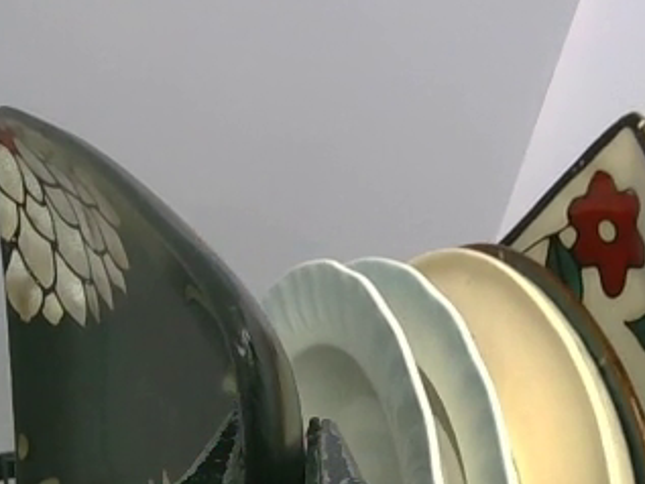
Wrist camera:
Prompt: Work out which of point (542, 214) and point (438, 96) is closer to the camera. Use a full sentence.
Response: Out of point (542, 214) and point (438, 96), closest to the camera is point (542, 214).

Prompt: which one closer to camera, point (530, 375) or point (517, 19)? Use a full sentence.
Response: When point (530, 375) and point (517, 19) are compared by distance to the camera, the closer is point (530, 375).

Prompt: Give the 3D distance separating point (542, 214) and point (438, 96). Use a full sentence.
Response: Measured in 3D, the distance from point (542, 214) to point (438, 96) is 0.344m.

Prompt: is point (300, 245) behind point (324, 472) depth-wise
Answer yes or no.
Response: yes

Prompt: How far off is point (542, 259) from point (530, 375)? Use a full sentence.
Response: Point (542, 259) lies at a distance from point (530, 375) of about 0.090m.

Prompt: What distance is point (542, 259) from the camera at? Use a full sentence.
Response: Relative to the camera, point (542, 259) sits at a depth of 0.324m.

